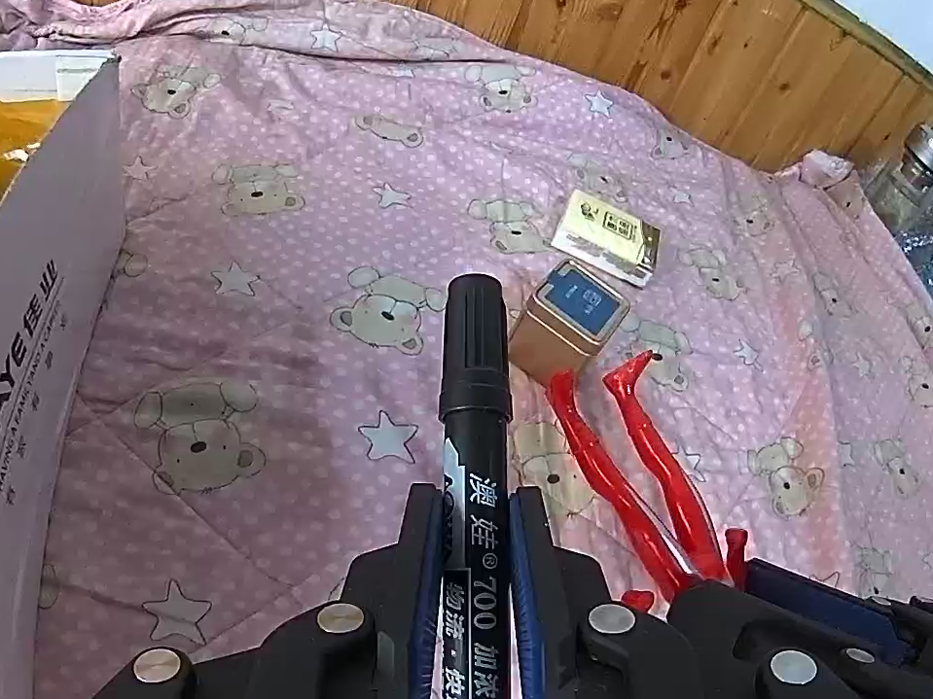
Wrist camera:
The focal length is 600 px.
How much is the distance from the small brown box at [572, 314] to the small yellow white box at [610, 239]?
Best guess: 11.7 cm.
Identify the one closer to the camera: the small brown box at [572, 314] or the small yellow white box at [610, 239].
The small brown box.
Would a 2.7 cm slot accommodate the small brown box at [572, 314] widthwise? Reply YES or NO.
NO.
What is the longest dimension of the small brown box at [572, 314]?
It's about 6.8 cm long.
